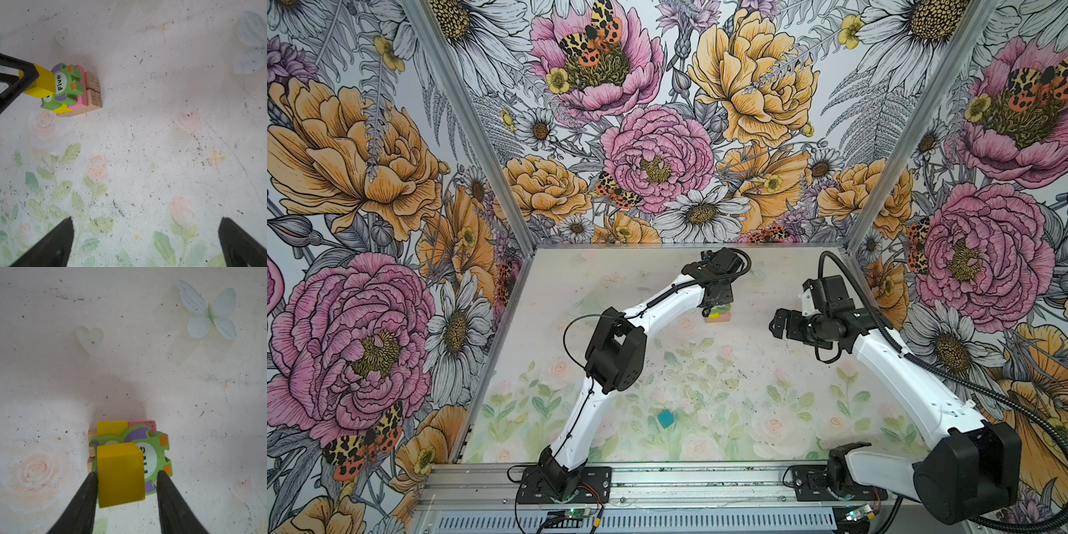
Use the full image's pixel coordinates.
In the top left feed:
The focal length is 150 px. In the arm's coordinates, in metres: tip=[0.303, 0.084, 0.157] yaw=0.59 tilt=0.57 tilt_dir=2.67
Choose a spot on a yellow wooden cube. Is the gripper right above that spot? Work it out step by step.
Yellow wooden cube: pixel (41, 84)
Spot straight below the gripper: (173, 177)
Offset right in the picture ≈ -0.165 m
Offset up in the picture ≈ 0.126 m
Picture right, in the arm's axes = (cos(yaw), sin(yaw)) = (cos(0.59), sin(0.59)) = (0.831, 0.556)
Picture up, in the arm's axes = (-sin(yaw), cos(yaw)) = (-0.556, 0.831)
Move = offset right × picture right + offset up × picture up = -0.165 × (0.831, 0.556) + 0.126 × (-0.556, 0.831) = (-0.207, 0.013) m
Goal = tip + move = (0.303, 0.084) + (-0.207, 0.013) = (0.096, 0.097) m
Length of the move = √((-0.207)² + 0.013²) = 0.207 m
Lined up (within 0.02 m)? 0.207 ≥ 0.02, so no
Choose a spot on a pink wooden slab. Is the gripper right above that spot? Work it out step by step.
Pink wooden slab: pixel (80, 101)
Spot straight below the gripper: (173, 177)
Offset right in the picture ≈ -0.136 m
Offset up in the picture ≈ 0.110 m
Picture right, in the arm's axes = (cos(yaw), sin(yaw)) = (cos(0.59), sin(0.59)) = (0.831, 0.556)
Picture up, in the arm's axes = (-sin(yaw), cos(yaw)) = (-0.556, 0.831)
Move = offset right × picture right + offset up × picture up = -0.136 × (0.831, 0.556) + 0.110 × (-0.556, 0.831) = (-0.174, 0.016) m
Goal = tip + move = (0.303, 0.084) + (-0.174, 0.016) = (0.129, 0.100) m
Length of the move = √((-0.174)² + 0.016²) = 0.175 m
Lined up (within 0.02 m)? 0.175 ≥ 0.02, so no
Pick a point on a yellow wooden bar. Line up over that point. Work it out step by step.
Yellow wooden bar: pixel (62, 109)
Spot straight below the gripper: (173, 177)
Offset right in the picture ≈ -0.173 m
Offset up in the picture ≈ 0.103 m
Picture right, in the arm's axes = (cos(yaw), sin(yaw)) = (cos(0.59), sin(0.59)) = (0.831, 0.556)
Picture up, in the arm's axes = (-sin(yaw), cos(yaw)) = (-0.556, 0.831)
Move = offset right × picture right + offset up × picture up = -0.173 × (0.831, 0.556) + 0.103 × (-0.556, 0.831) = (-0.201, -0.011) m
Goal = tip + move = (0.303, 0.084) + (-0.201, -0.011) = (0.102, 0.073) m
Length of the move = √((-0.201)² + (-0.011)²) = 0.201 m
Lined up already (within 0.02 m)? 0.201 ≥ 0.02, so no
